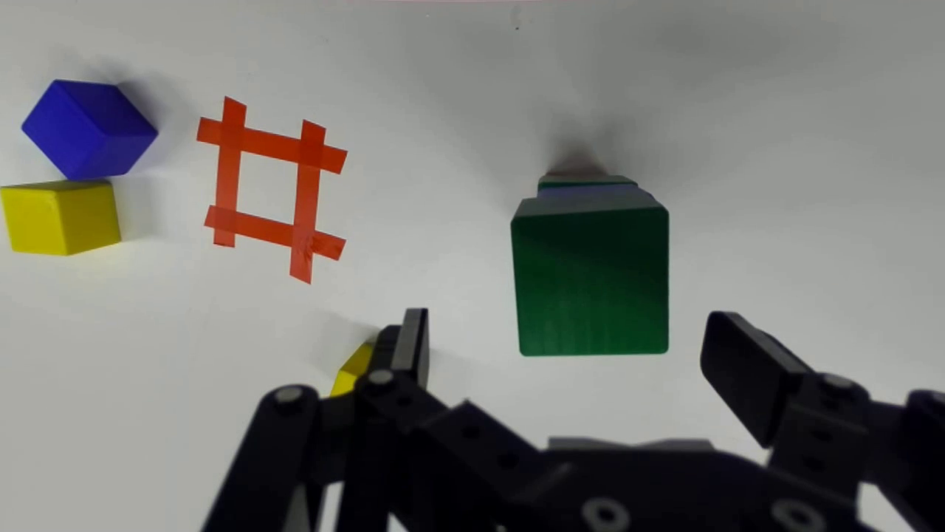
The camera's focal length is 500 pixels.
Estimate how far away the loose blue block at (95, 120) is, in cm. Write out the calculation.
Physical size: about 7.1 cm
Endpoints: (53, 162), (123, 94)
Apparent size = sqrt((123 - 53)^2 + (162 - 94)^2) = 98 px
Depth = focal length * physical size / apparent size = 500 * 7.1 / 98 = 36.2 cm
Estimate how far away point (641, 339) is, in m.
0.166
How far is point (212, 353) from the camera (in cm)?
44.0
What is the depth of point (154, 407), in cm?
46.6
